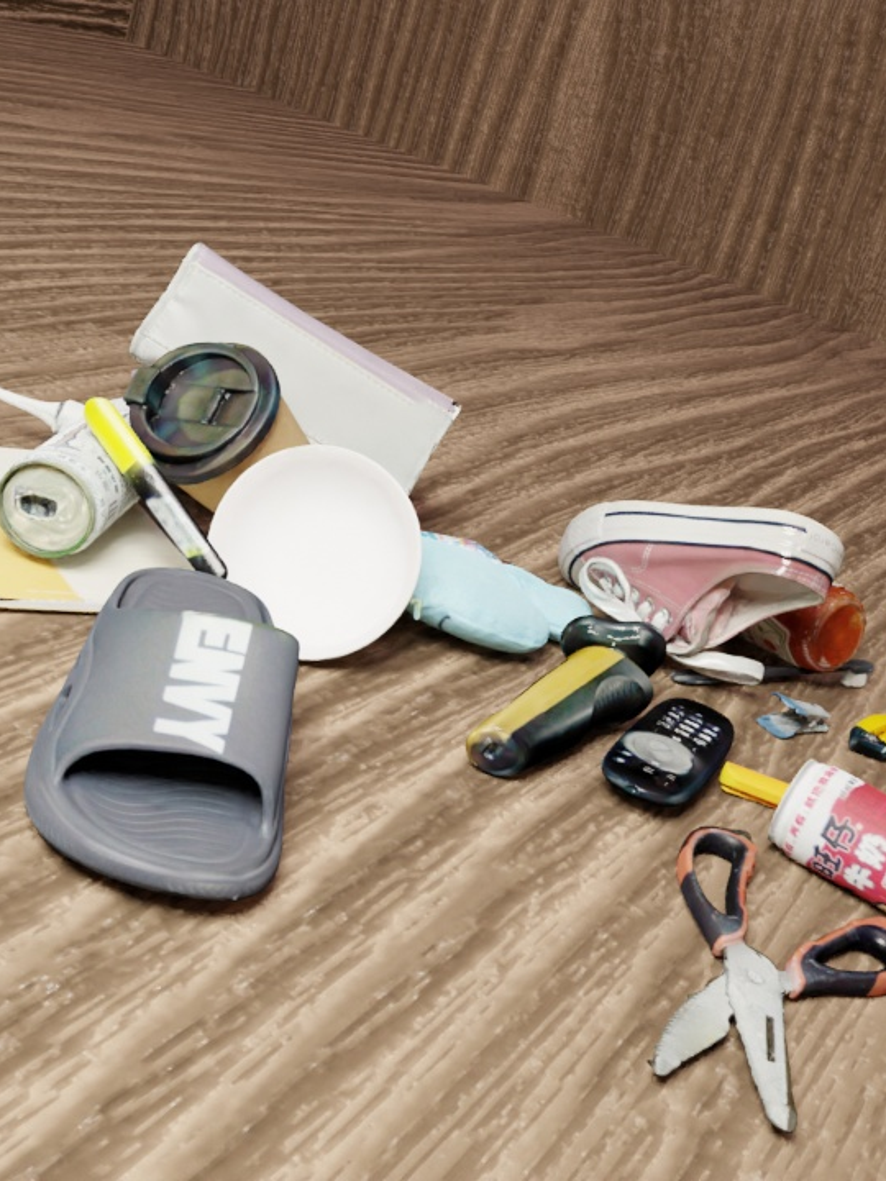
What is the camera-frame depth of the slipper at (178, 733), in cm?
68.1
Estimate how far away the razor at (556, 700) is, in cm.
82.5
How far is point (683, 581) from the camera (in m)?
0.911
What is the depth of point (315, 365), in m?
0.950
